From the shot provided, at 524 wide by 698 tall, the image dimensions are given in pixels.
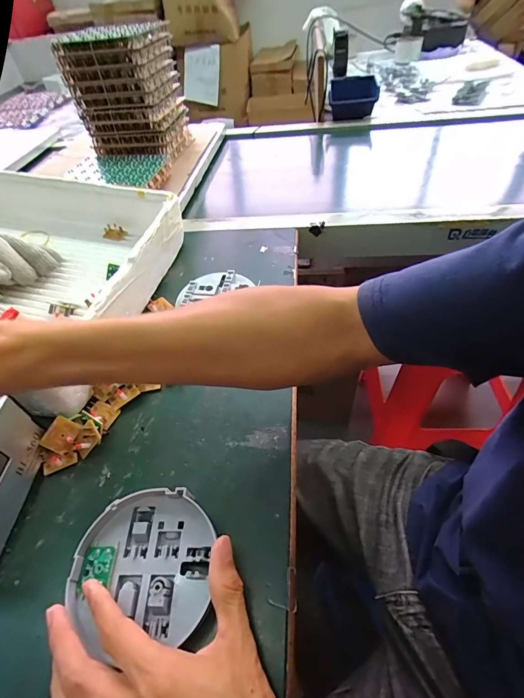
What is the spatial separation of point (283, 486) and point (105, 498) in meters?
0.15

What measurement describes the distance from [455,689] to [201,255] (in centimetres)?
57.8

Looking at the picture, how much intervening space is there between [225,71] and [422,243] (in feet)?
6.07

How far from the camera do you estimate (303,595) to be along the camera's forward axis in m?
0.90

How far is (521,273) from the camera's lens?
19.5 centimetres

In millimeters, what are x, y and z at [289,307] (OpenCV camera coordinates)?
(20, -30, 260)

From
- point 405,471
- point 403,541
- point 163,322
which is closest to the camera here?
point 163,322

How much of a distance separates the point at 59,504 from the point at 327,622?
847mm

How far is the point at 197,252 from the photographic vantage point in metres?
0.53

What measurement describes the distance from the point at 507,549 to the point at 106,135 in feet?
2.84

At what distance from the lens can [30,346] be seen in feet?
0.64

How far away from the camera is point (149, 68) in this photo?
61.4 cm

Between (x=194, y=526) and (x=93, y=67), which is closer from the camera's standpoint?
(x=194, y=526)

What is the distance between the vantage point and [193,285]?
1.474 feet

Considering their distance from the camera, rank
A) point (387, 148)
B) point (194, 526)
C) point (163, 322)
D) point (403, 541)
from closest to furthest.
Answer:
point (163, 322)
point (194, 526)
point (403, 541)
point (387, 148)

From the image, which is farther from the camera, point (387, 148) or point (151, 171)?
point (387, 148)

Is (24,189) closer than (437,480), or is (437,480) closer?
(437,480)

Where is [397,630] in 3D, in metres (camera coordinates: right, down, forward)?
(0.149, 0.310, 0.388)

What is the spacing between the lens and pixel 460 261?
0.22 metres

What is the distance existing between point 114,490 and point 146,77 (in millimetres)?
671

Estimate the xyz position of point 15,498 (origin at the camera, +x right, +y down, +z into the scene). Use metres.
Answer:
(-0.208, 0.126, 0.297)

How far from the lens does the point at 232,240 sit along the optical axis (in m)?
0.54

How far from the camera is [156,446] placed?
0.33 meters
